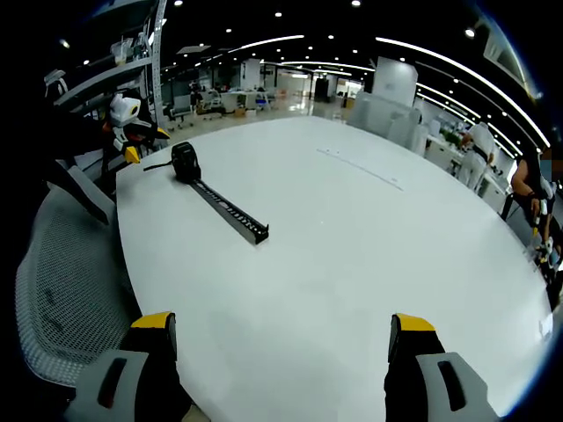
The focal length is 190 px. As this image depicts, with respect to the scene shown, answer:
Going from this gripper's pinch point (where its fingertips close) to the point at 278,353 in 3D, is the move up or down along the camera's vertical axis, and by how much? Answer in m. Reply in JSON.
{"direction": "down", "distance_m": 0.070}

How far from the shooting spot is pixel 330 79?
14.853 feet

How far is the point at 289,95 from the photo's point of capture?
481.0cm

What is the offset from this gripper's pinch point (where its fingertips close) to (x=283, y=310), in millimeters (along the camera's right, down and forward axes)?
(-4, 35, 68)

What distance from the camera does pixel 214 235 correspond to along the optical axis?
0.874 feet

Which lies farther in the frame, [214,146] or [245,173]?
[214,146]

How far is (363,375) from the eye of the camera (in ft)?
0.450

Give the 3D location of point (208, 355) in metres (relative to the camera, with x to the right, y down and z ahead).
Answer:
(-0.077, 0.136, 0.146)

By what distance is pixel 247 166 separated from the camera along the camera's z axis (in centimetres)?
42.0

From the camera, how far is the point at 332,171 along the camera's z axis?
429 millimetres

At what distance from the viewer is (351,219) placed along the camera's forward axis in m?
0.310

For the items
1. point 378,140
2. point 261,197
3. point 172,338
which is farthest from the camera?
point 378,140

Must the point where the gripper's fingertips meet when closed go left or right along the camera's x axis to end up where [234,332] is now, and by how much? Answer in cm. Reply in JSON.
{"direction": "left", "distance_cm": 5.6}

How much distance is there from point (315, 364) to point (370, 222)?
0.247 meters

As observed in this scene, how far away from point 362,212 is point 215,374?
1.111ft

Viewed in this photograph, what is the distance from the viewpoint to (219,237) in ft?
0.865

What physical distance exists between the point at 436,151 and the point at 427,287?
1933 mm

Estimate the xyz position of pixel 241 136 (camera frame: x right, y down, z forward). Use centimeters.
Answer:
(-14.5, -30.2, 58.2)

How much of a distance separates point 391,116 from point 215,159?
1.080m

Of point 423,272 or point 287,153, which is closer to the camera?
point 423,272

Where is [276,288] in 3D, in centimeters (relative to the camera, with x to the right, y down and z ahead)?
(-0.8, 7.7, 21.3)

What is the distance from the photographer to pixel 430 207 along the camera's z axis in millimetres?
369

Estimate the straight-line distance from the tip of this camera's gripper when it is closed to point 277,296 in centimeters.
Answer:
8.4

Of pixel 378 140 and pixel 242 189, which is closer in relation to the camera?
pixel 242 189

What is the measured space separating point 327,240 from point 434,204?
36.5 centimetres

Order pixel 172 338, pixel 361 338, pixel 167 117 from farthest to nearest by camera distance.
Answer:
1. pixel 167 117
2. pixel 361 338
3. pixel 172 338

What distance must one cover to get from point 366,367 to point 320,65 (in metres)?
6.745
